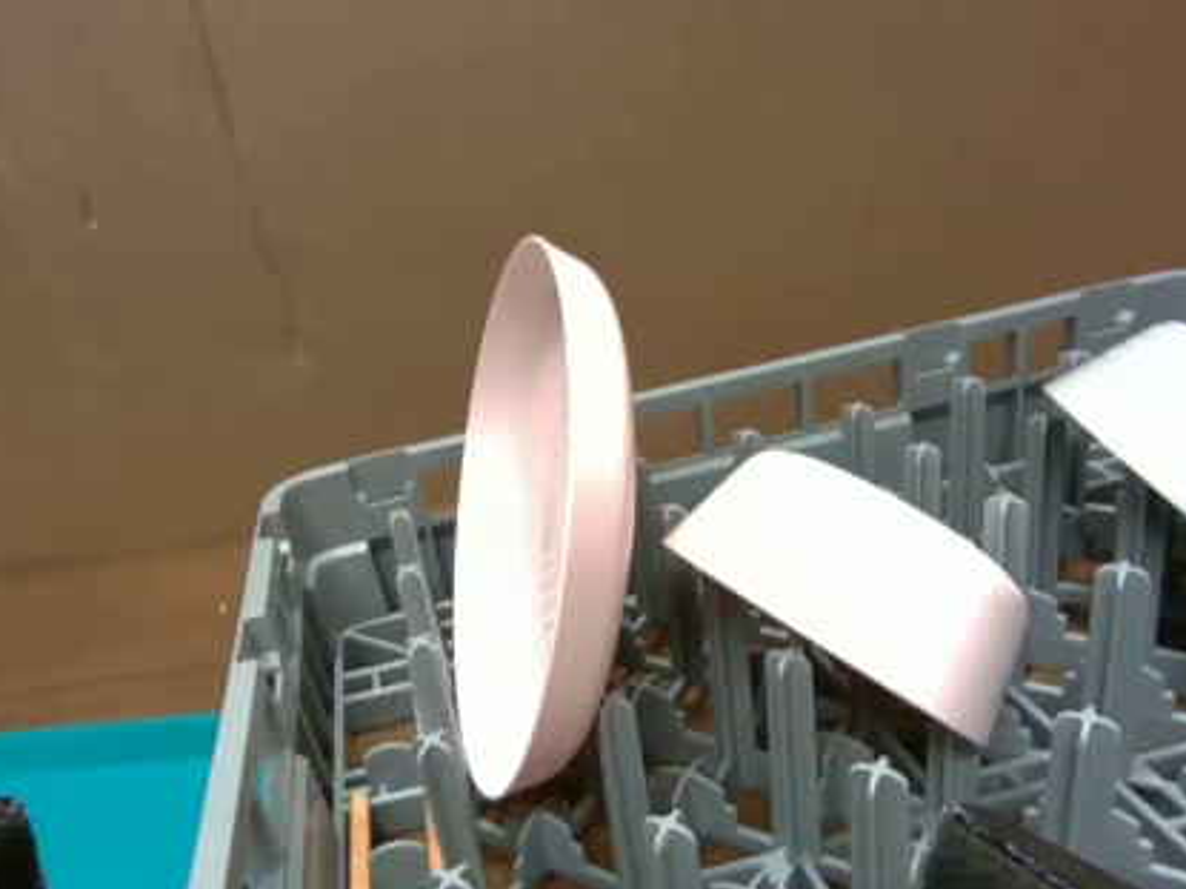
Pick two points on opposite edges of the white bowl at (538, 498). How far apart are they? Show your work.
True size: about 15.2 cm
Edge pixels: (529, 784), (562, 253)
Size in pixels = sqrt((562 - 529)^2 + (784 - 253)^2) = 532 px
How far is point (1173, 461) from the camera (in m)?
0.30
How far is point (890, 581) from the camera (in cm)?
26.0
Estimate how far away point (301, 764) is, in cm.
32.1
